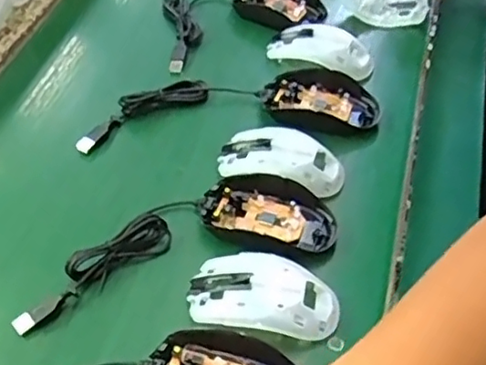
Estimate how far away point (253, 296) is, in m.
0.41
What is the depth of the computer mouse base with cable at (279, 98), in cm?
55.7
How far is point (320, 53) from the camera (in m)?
0.59
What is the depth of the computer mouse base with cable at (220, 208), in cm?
46.6
